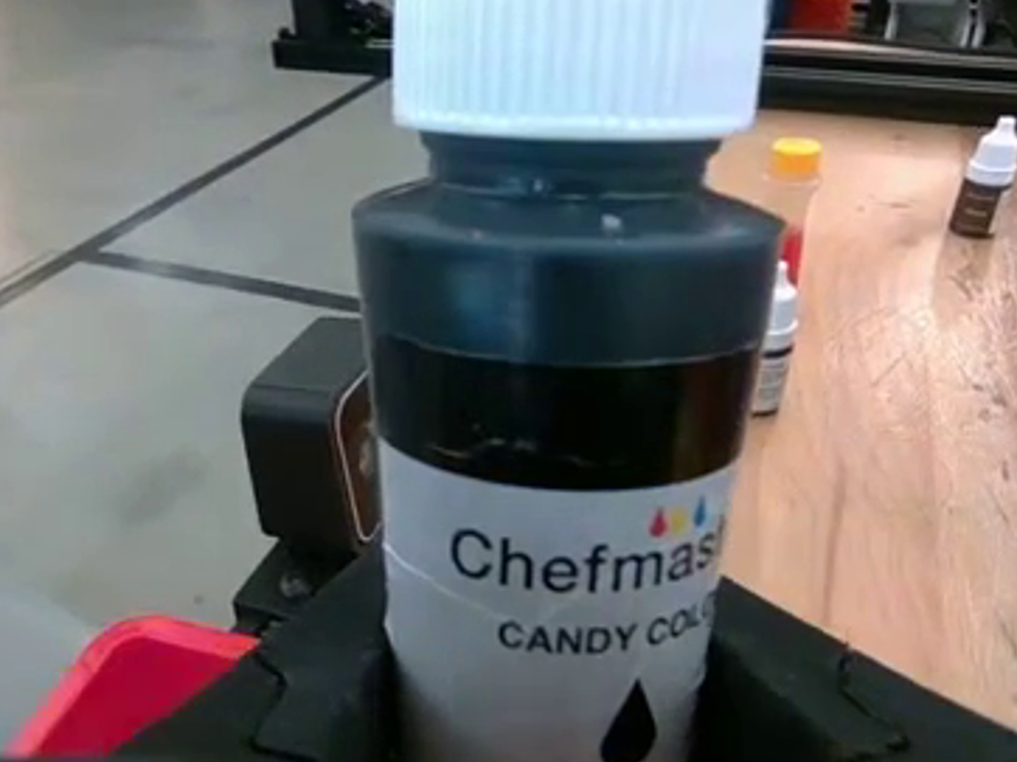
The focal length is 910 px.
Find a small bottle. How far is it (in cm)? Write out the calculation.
Pixel: (990, 175)
Endpoints: (968, 235), (1011, 118)
Size in the image = √((1011 − 968)² + (235 − 118)²) = 125 px
True size ≈ 5.0 cm
Depth = focal length × true size / size in the image = 910 × 5.0 / 125 = 36.4 cm
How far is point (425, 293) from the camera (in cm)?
6.5
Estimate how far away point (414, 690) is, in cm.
7.7
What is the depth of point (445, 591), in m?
0.072
